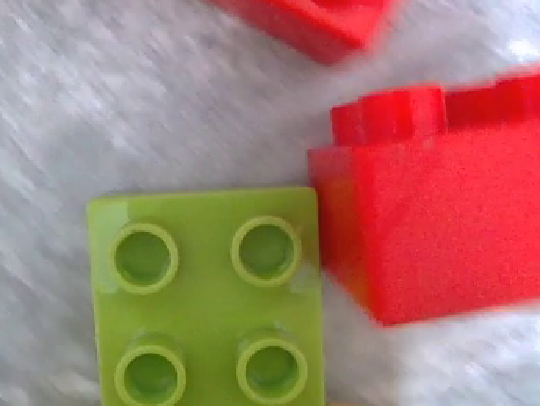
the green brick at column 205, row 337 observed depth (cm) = 8.1
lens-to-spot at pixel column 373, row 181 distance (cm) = 6.5
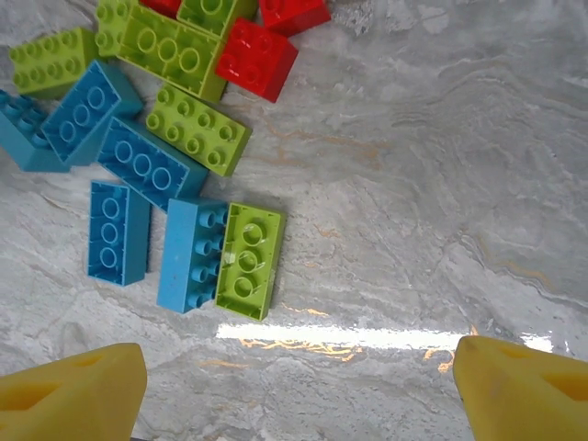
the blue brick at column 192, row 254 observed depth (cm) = 19.7
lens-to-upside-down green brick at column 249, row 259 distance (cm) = 21.1
